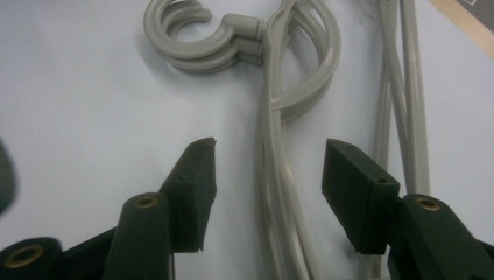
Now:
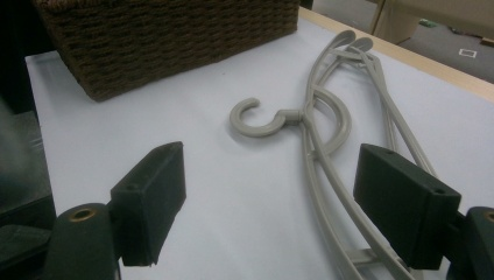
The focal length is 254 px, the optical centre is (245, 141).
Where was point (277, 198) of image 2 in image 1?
hidden
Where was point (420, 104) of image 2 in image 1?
[428, 62]
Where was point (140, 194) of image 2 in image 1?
on the gripper
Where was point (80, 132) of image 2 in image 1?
out of view
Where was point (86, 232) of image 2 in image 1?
on the gripper
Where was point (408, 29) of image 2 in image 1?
out of view
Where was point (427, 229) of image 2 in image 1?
on the gripper
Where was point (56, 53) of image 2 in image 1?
out of view
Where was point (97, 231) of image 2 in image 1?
on the gripper
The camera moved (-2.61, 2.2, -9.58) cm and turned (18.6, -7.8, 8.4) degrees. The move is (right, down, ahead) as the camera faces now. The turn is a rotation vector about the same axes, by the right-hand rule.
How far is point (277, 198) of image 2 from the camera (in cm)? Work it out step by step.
In image 1: hidden, so can't triangulate
Estimated depth: about 23.4 cm
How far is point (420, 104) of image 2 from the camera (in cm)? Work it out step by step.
In image 1: (428, 62)
Lens distortion: small
With the camera's turn undone = (428, 62) rotated by (-18.6, 7.8, -8.4) degrees = (463, 114)
Parallax in x = 463 - 420 = 43 px
Pixels from centre = 463 - 245 = 218 px
Depth = (focal length * move right - pixels from centre * move ahead) / parallax = (254 * (-2.61) - 218 * (-9.58)) / 43 = (-662.94 - (-2088.44)) / 43 = 1425.5 / 43 = 33.2 cm
